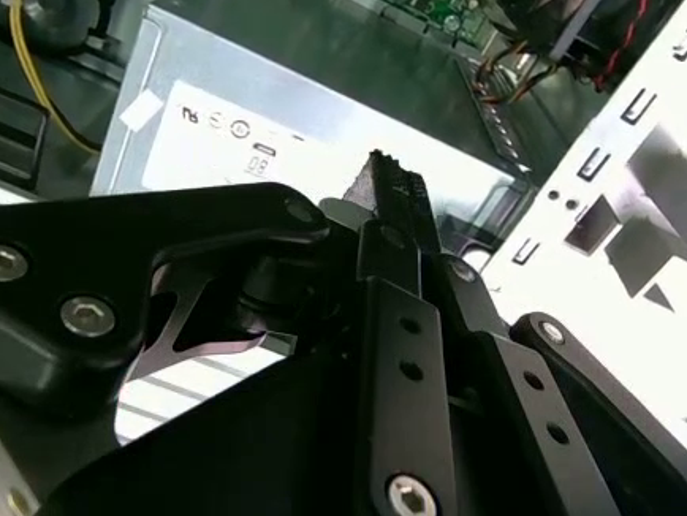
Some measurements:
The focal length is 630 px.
Question: how about the surface at (285, 428), is it farther than 1in from the camera
Answer yes or no.
Answer: yes

Question: Can you see whether the surface at (491, 8) or the surface at (113, 223) is farther from the camera?
Answer: Probably the surface at (491, 8).

Question: What is the distance between the camera and the surface at (409, 474)?
Answer: Estimated at 2.7in.

Question: Quick check: how far is the surface at (113, 223) from the surface at (425, 106)?
Answer: About 6.5in.

Question: Work out how far the surface at (485, 41) is from the camera's viewpoint.
Answer: Estimated at 12.0in.

Question: how far away is the surface at (425, 106) from the camera in this shot
Answer: Depth: 9.3in.

